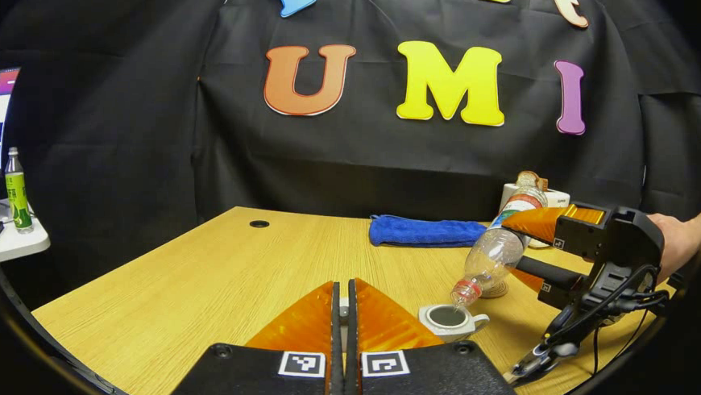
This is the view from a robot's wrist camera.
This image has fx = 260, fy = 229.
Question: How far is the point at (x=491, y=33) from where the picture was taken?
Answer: approximately 59.6cm

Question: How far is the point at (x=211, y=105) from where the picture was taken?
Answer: approximately 75.4cm

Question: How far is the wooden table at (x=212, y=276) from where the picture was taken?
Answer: approximately 34.1cm

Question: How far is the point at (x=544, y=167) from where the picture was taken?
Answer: approximately 64.7cm

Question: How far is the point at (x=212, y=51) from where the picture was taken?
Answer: approximately 70.4cm

